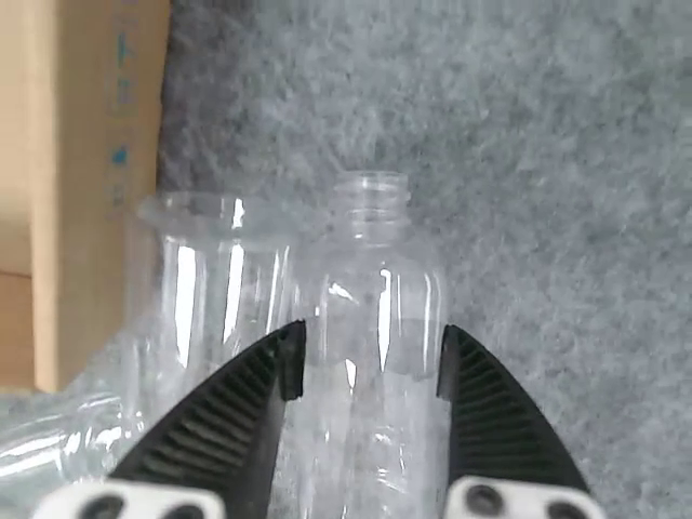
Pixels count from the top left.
**Question:** 4 inches — is the point at (x=516, y=271) closer than that to the camera?
**Answer:** Nope

**Question:** Distance between the point at (x=89, y=276) and the box at (x=98, y=162) please
Use inches. Just the number.
**Answer:** 1.0

**Question:** Next, the distance between the point at (x=130, y=319) and the point at (x=620, y=88). Use inches. Just the number.
**Answer:** 6.1

**Question:** At what distance from the camera does the box at (x=98, y=162) appear? Use inches. Just the number.
**Answer:** 4.0

